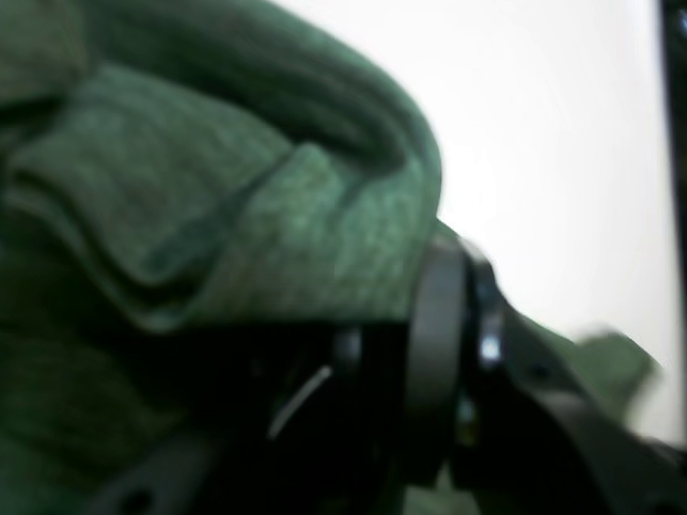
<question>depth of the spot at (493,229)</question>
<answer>14.9in</answer>
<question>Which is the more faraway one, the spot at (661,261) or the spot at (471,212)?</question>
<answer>The spot at (661,261)</answer>
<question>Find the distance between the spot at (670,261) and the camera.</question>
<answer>24.0in</answer>
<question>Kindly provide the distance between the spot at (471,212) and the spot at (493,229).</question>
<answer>0.9in</answer>
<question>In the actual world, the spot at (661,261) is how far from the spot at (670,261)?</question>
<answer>1.0in</answer>
